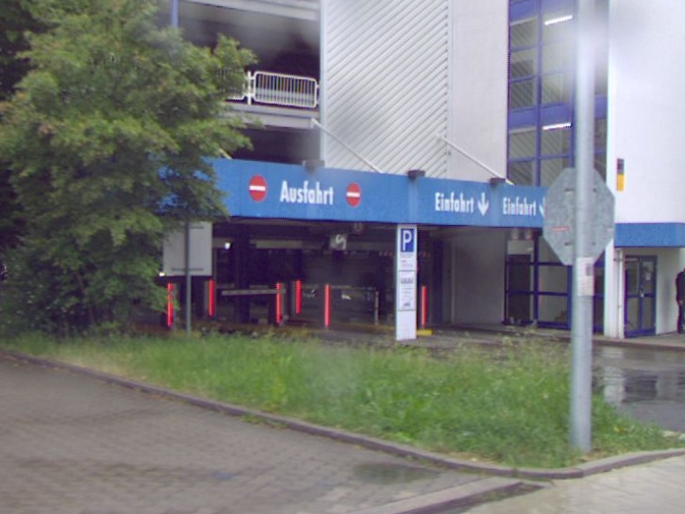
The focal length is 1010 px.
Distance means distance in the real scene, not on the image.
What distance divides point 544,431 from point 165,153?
6.77m

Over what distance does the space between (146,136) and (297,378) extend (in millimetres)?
4234

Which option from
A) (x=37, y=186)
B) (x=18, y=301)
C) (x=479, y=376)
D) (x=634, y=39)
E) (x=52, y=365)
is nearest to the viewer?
(x=479, y=376)

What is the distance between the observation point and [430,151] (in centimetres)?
3173

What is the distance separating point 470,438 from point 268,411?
2001mm

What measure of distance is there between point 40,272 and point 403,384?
7.74m

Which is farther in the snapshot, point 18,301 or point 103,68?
point 18,301

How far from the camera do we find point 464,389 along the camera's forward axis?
9.54m

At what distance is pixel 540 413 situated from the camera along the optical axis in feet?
28.6

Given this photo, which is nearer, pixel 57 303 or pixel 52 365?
pixel 52 365

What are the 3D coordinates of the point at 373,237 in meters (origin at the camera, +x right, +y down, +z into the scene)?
(0.83, -0.54, 31.00)

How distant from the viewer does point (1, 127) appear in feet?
46.3

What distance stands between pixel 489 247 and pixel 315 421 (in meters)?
22.8

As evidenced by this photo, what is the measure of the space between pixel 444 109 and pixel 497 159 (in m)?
2.45

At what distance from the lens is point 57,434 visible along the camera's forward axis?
313 inches

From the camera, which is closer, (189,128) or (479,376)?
(479,376)

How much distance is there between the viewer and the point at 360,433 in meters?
8.44

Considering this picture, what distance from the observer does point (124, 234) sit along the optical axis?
14136 millimetres

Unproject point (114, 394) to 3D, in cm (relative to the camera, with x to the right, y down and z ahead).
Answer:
(-242, 140, 1049)

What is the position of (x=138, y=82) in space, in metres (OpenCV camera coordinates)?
(-2.89, -2.38, 14.10)

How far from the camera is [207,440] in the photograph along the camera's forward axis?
8.05m

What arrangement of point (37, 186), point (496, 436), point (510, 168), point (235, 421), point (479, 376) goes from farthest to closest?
1. point (510, 168)
2. point (37, 186)
3. point (479, 376)
4. point (235, 421)
5. point (496, 436)

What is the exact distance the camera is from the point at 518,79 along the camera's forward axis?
3069 centimetres
